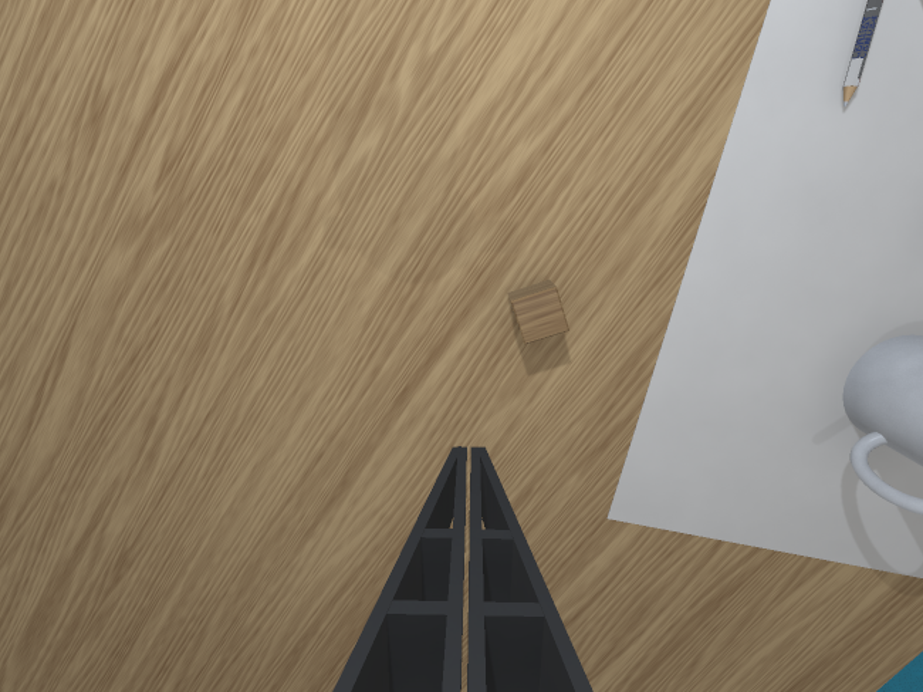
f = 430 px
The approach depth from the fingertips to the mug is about 165 mm.
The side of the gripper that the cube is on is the right.
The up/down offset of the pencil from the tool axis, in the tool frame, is 181 mm up.
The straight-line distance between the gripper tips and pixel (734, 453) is 342 mm.
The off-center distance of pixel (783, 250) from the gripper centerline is 231 mm right.
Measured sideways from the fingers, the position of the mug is 295 mm right.
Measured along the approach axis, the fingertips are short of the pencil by 224 mm.
